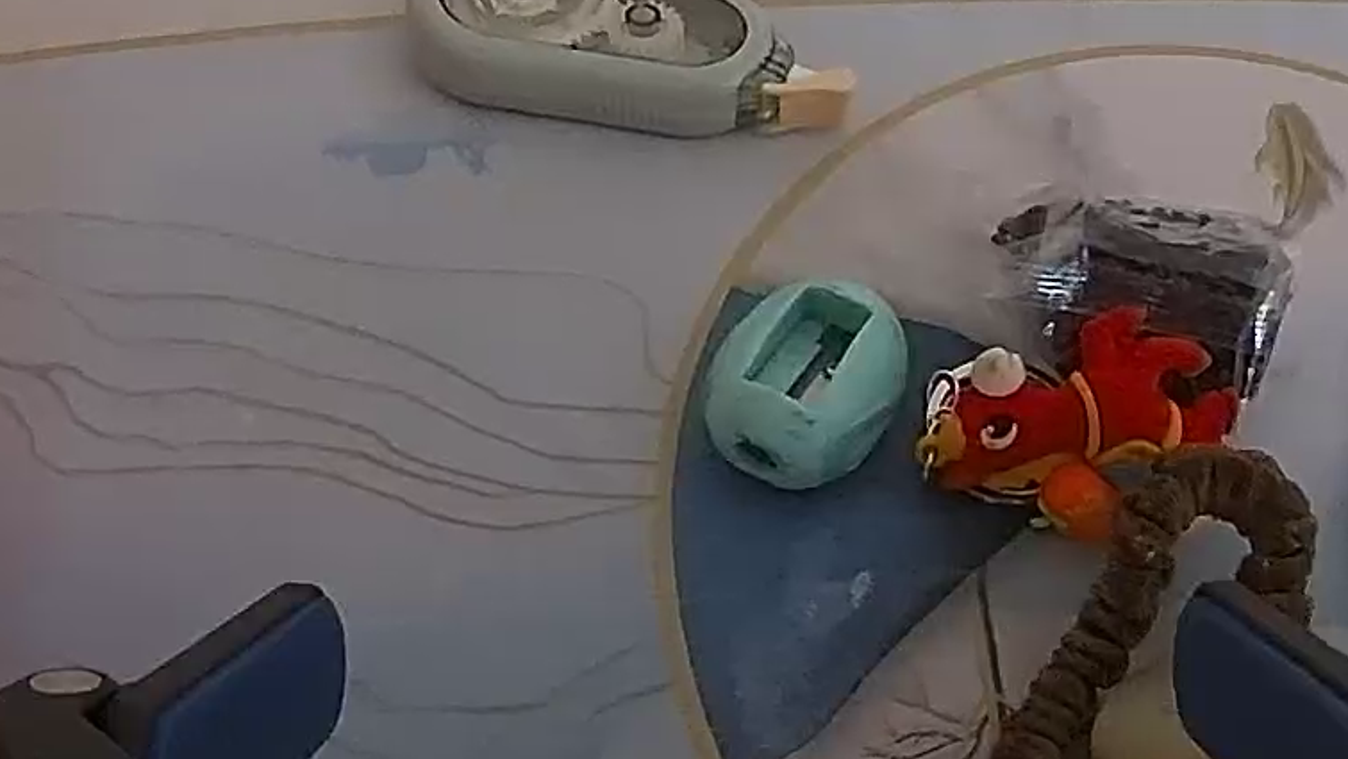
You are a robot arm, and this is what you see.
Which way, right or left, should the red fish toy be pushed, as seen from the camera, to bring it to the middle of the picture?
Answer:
left
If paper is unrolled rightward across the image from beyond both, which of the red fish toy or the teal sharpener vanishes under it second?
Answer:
the red fish toy
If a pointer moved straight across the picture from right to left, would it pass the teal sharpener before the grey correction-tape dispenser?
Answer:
yes
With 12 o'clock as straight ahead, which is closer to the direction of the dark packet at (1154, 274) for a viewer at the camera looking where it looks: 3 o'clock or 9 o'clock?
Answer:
3 o'clock
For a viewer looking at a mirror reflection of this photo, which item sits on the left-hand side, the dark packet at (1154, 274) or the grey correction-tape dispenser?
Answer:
the dark packet
